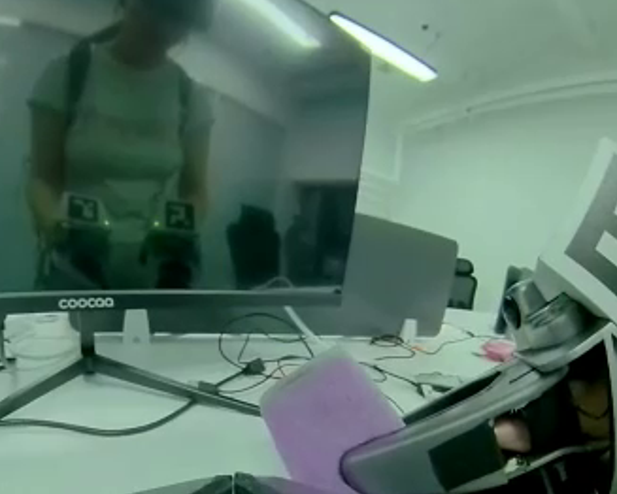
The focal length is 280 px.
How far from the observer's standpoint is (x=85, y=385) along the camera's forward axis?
8.19 inches

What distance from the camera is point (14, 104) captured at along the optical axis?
135mm

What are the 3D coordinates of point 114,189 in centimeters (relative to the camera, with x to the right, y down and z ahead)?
(-14.4, -5.3, 19.3)

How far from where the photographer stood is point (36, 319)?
0.351 m

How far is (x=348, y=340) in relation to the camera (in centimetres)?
56.4

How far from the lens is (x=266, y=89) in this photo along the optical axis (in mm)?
287

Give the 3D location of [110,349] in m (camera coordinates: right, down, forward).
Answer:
(-0.272, 0.132, 0.312)

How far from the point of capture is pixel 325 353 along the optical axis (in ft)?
0.480

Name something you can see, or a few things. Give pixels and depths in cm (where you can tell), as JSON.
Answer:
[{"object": "monitor", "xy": [65, 117], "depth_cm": 16.3}, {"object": "ceiling strip", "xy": [385, 48]}]

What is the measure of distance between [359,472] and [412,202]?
405.9cm

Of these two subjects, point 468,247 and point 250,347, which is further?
point 468,247

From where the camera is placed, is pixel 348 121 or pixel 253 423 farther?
pixel 348 121

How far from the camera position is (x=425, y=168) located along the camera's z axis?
12.443 feet

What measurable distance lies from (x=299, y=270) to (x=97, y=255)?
21.5 cm

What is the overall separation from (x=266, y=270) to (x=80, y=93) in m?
0.233

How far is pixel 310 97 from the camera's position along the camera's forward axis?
1.072 feet

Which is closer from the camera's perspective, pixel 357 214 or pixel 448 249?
pixel 357 214

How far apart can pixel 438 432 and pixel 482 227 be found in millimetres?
3583
